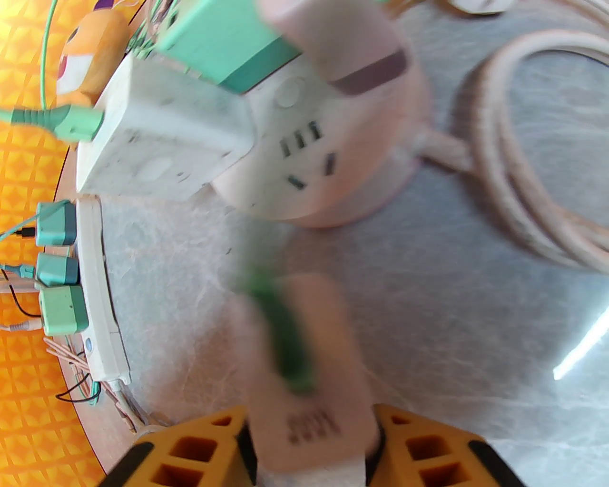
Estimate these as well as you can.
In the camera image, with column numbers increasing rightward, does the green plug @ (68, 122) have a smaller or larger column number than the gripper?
Smaller
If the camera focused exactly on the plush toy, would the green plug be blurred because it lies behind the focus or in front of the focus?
In front of the focus
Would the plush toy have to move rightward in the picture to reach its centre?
Yes
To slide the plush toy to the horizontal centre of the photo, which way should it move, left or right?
Right
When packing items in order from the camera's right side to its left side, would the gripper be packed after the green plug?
No
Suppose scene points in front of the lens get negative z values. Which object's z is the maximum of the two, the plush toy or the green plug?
The green plug
